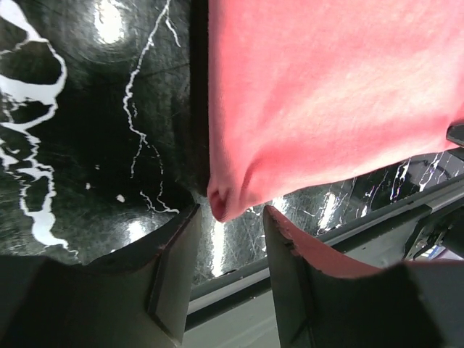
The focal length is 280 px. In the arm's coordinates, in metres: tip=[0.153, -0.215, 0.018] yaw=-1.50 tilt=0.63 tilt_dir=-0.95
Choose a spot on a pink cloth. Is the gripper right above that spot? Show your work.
Pink cloth: pixel (330, 90)
Going straight down, the gripper lands at: (228, 211)
Error right in the image: about 0.064 m
Error up in the image: about 0.056 m
Image right, in the arm's axes = (cos(yaw), sin(yaw)) = (cos(-1.50), sin(-1.50)) = (0.071, -0.997)
Image up, in the arm's axes = (-sin(yaw), cos(yaw)) = (0.997, 0.071)
Move = error right * image right + error up * image up = 0.064 * (0.071, -0.997) + 0.056 * (0.997, 0.071) = (0.060, -0.060) m
Goal = tip + move = (0.153, -0.215) + (0.060, -0.060) = (0.213, -0.275) m
Length of the move = sqrt(0.060^2 + (-0.060)^2) = 0.085 m
Lined up (within 0.02 m)? 0.085 >= 0.02, so no
